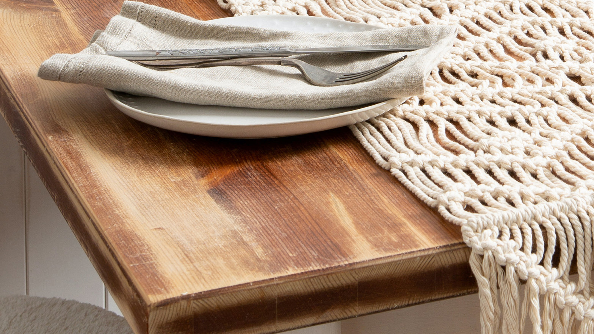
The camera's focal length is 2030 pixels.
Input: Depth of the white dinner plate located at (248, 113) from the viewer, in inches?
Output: Depth: 54in.
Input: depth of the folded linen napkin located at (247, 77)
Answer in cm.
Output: 140cm, roughly.
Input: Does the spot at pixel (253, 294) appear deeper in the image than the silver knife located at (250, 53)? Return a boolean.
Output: False
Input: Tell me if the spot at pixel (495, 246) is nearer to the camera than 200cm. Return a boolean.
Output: True
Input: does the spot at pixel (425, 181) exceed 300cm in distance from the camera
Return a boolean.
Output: False
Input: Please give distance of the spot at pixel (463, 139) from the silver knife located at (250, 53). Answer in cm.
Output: Just about 17cm.
